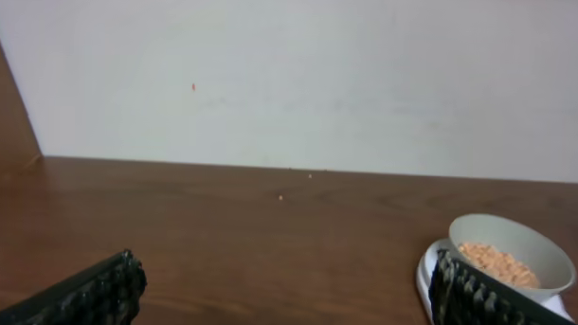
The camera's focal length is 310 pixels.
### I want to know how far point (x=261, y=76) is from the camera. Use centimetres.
57.3

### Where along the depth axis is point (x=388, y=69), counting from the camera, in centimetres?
55.8

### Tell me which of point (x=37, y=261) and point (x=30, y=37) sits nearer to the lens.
point (x=37, y=261)

